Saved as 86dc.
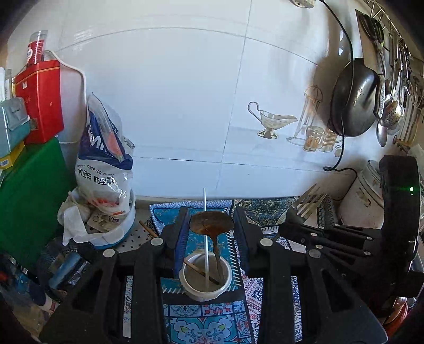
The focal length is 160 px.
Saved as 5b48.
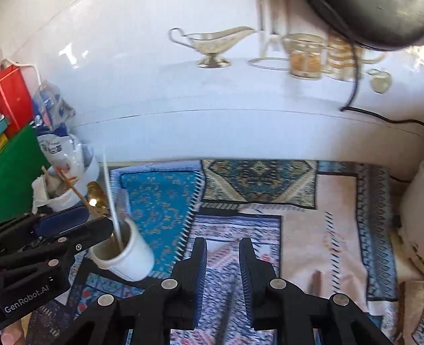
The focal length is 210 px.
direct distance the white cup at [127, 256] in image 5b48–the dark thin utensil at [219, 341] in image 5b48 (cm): 19.0
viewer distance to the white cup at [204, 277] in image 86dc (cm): 26.1
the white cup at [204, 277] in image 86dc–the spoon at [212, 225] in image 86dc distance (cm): 22.2
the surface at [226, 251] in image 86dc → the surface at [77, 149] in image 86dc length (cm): 47.0
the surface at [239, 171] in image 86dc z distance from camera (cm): 41.7
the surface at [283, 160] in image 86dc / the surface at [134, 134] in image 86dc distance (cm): 37.8
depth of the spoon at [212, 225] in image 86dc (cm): 11.3
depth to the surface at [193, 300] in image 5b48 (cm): 6.6
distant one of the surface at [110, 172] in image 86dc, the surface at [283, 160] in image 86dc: surface at [283, 160] in image 86dc
